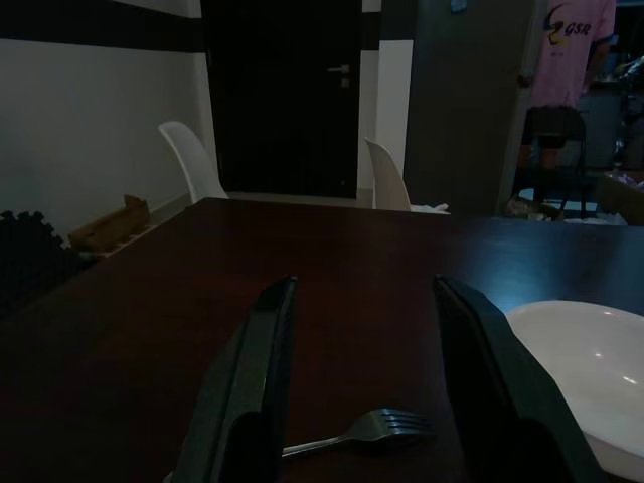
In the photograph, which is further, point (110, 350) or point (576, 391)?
point (110, 350)

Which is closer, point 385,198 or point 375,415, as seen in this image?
point 375,415

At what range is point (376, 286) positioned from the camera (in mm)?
446

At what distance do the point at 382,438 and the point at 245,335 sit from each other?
0.211 m

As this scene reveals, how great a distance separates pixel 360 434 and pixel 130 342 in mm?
215

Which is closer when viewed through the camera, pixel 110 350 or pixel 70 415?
pixel 70 415

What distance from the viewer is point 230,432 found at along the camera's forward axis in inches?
2.52

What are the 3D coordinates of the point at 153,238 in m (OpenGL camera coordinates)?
(-0.236, 0.001, -0.578)

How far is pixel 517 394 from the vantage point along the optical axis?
6.8 cm

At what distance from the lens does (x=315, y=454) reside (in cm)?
25.2

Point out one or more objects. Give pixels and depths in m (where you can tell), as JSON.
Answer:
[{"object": "fork", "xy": [362, 430], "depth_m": 0.261}, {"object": "white plate", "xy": [583, 362]}]

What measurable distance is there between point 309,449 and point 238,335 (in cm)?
20.2

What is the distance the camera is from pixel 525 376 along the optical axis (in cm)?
7.1

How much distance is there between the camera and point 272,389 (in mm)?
71

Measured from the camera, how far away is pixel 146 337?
0.362 meters

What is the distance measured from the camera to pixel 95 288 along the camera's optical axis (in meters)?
0.448

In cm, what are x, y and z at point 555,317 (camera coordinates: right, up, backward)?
(17.6, -5.8, -31.1)

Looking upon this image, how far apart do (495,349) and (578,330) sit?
0.280 metres
